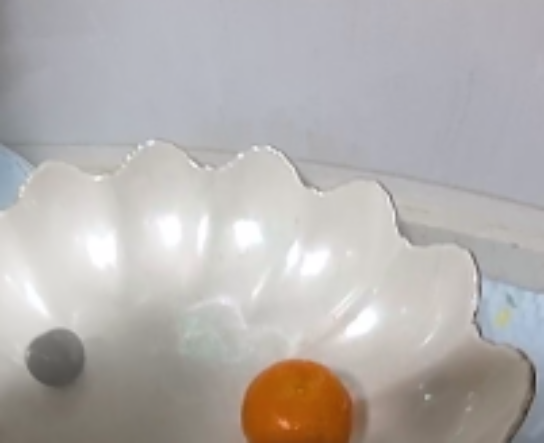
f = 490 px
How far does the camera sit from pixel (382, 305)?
Approximately 21.9 cm.
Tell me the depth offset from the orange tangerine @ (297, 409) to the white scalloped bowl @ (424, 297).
Approximately 3.5 cm.
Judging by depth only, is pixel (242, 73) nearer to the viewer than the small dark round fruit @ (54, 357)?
No.
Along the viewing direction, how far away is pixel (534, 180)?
Approximately 25.5 cm.
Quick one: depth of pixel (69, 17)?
Approximately 25.1 cm.
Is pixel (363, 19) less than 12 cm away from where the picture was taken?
No.
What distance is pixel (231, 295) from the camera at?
Approximately 25.4 cm.
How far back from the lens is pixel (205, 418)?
Approximately 20.0 cm.
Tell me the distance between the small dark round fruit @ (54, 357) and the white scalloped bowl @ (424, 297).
Approximately 16.6 cm.
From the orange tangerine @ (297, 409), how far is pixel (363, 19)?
Approximately 18.4 cm.
